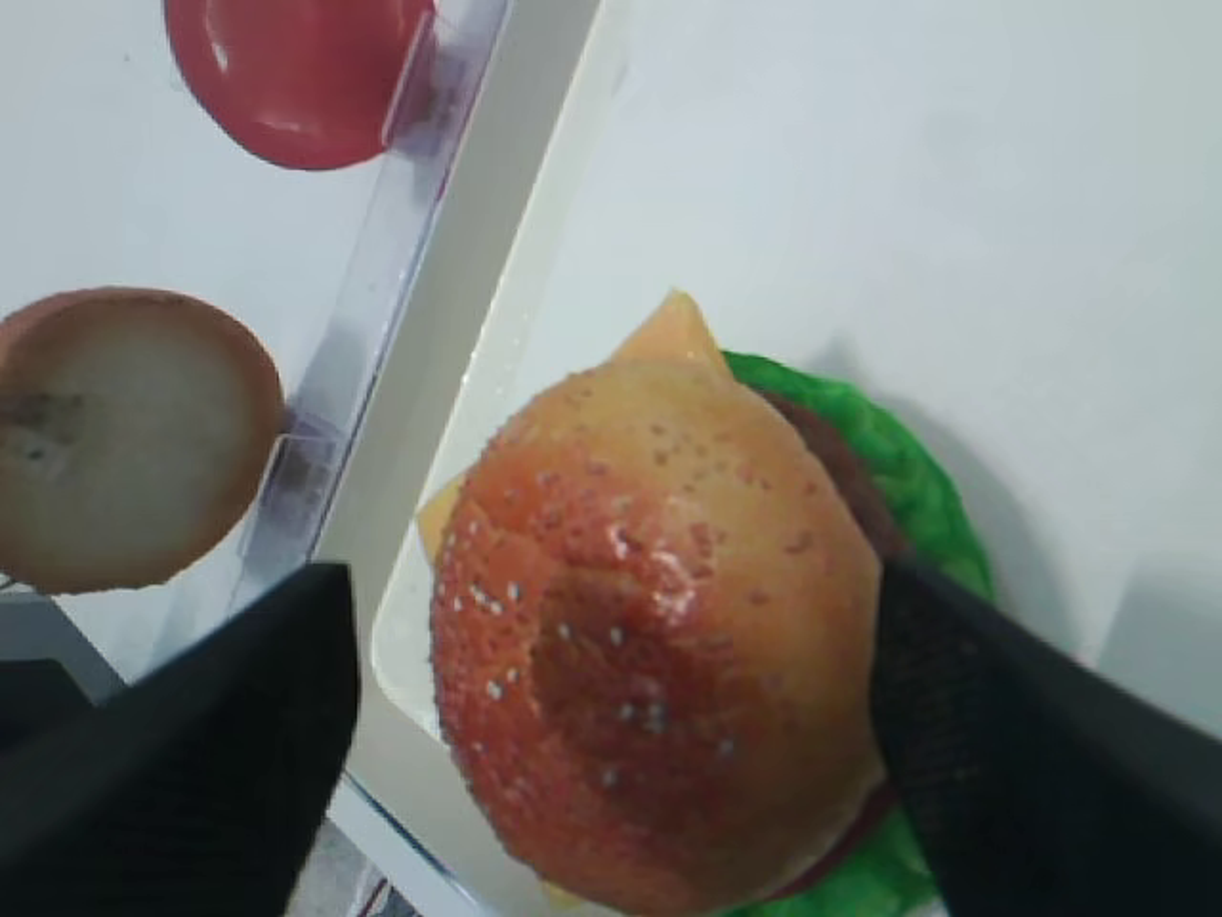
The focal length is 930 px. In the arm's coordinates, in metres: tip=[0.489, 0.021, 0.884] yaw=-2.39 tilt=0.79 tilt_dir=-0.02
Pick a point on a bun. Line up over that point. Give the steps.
Bun: pixel (142, 402)
Spot straight below the gripper: (662, 615)
Gap right in the image ≈ -0.196 m
Gap up in the image ≈ 0.052 m
Image right, in the arm's axes = (cos(yaw), sin(yaw)) = (cos(-2.39), sin(-2.39)) = (-0.731, -0.683)
Image up, in the arm's axes = (-sin(yaw), cos(yaw)) = (0.683, -0.731)
Move = gap right × image right + gap up × image up = -0.196 × (-0.731, -0.683) + 0.052 × (0.683, -0.731) = (0.179, 0.096) m
Target = tip + move = (0.489, 0.021) + (0.179, 0.096) = (0.668, 0.117) m
Length of the move = √(0.179² + 0.096²) = 0.203 m
Lined up already (within 0.02 m)? 0.203 ≥ 0.02, so no
